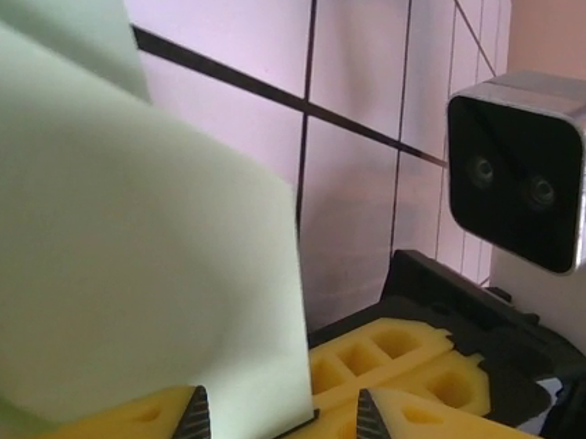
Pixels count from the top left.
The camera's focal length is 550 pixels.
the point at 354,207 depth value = 20 cm
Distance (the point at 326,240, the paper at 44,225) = 11 cm
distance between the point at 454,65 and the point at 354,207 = 18 cm
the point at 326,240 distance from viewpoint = 18 cm
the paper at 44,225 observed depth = 8 cm
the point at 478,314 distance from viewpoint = 16 cm
